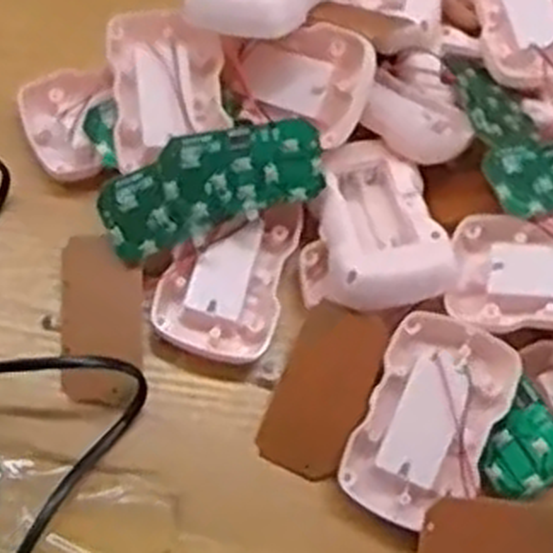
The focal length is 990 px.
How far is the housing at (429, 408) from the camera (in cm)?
42.1
